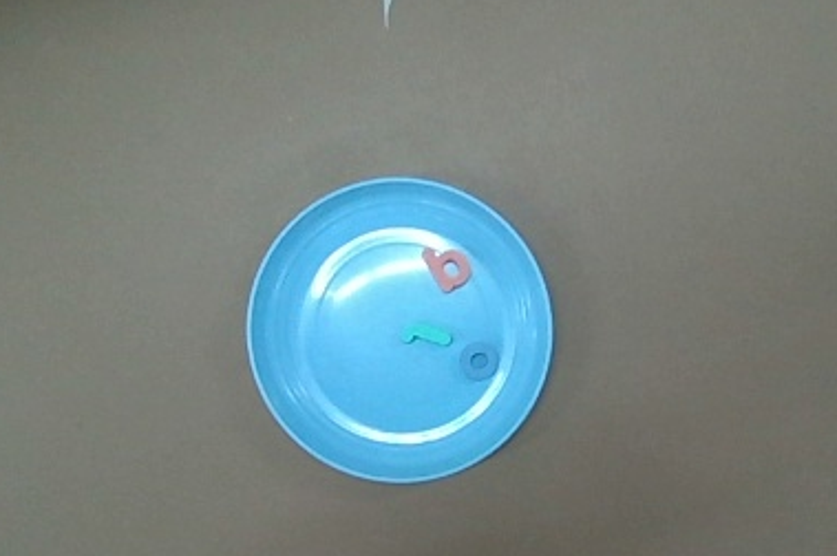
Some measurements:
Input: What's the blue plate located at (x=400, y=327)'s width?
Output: 7.8 inches
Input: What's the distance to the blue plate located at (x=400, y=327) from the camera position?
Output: 22.5 inches
